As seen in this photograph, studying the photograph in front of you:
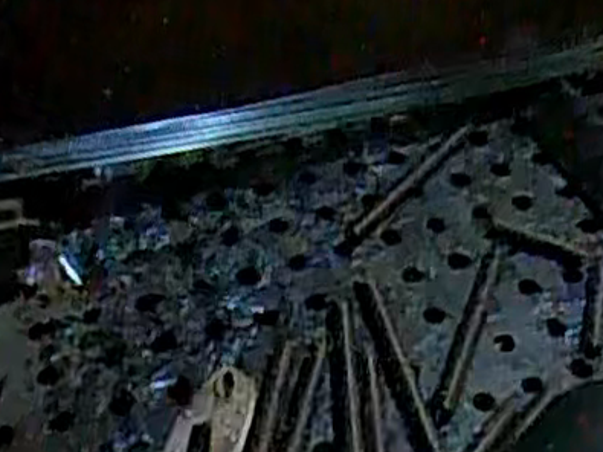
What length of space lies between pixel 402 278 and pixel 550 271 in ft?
0.488

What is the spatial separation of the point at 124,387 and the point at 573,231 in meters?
0.484

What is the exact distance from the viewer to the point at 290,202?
1.124 metres

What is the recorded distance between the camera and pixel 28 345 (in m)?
0.994

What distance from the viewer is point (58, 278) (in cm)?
103.2

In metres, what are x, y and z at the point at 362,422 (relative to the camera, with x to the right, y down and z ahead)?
(0.054, 0.174, 0.960)

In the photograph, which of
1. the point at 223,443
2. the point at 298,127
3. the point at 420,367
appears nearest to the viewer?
the point at 223,443

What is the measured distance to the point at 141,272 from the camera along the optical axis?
106.2cm

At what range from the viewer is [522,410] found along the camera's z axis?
953 millimetres

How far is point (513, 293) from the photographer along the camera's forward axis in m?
1.056

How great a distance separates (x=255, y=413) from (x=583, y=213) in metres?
0.429

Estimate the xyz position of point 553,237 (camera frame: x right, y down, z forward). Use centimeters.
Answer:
(26.0, 1.2, 110.7)

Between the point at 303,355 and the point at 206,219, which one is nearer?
the point at 303,355

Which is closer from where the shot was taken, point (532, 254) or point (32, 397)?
point (32, 397)

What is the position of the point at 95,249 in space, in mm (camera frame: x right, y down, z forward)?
(-202, 23, 1063)

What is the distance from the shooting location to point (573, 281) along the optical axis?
1062 mm

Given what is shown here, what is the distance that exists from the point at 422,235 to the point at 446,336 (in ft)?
0.395

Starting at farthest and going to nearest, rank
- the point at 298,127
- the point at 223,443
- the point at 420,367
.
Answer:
the point at 298,127, the point at 420,367, the point at 223,443

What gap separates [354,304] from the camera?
1046 mm

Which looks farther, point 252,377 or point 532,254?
point 532,254

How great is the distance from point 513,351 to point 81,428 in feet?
1.312

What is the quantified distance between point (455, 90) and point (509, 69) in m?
0.062

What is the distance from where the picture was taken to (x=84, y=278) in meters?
1.046
